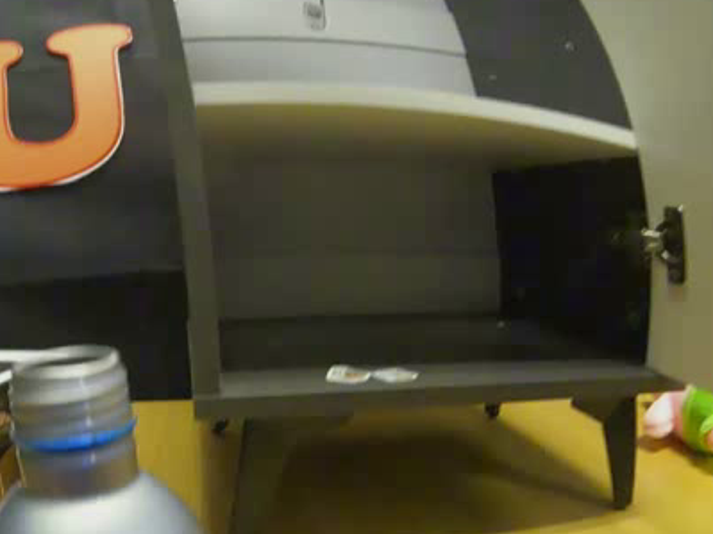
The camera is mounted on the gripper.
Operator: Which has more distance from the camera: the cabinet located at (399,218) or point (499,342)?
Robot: the cabinet located at (399,218)
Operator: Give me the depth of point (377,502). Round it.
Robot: approximately 42 centimeters
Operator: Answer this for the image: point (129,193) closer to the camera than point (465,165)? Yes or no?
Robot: no
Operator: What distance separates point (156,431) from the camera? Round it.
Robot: approximately 54 centimeters
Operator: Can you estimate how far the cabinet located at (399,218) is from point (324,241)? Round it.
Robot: approximately 9 centimeters
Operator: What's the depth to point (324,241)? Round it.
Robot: approximately 57 centimeters
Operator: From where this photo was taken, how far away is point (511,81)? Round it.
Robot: approximately 58 centimeters
